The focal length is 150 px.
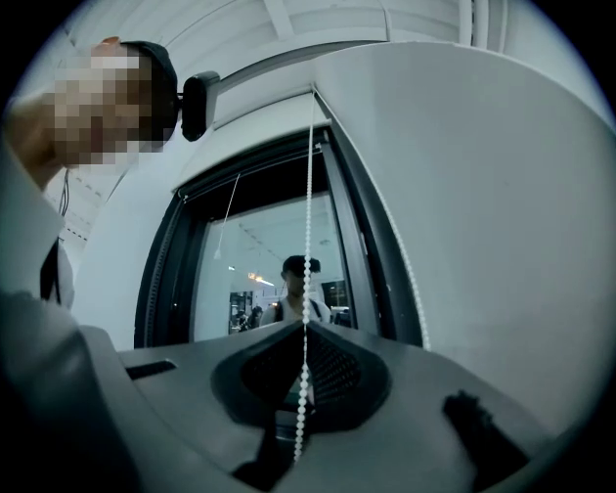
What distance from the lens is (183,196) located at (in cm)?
52.3

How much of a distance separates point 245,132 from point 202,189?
1.019 ft

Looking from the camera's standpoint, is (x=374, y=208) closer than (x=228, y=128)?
Yes

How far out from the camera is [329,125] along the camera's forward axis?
40.1 cm

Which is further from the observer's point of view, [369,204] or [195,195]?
[195,195]

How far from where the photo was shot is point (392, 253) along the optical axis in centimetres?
20.4

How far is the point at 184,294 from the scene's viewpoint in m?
0.479

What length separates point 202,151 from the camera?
60.0cm

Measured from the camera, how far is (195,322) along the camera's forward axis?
479 mm

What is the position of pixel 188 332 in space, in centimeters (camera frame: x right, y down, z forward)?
(-47.9, 34.3, 44.6)

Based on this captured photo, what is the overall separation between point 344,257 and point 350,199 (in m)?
0.136

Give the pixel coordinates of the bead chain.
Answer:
[309,193]

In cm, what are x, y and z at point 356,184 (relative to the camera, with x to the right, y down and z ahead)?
(9.7, -12.5, 27.6)

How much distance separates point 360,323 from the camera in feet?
0.695

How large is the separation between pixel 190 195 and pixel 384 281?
745 millimetres

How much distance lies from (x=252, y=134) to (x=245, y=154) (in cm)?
12.5

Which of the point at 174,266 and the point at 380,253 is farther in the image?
the point at 174,266

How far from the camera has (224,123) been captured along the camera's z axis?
28.83 inches
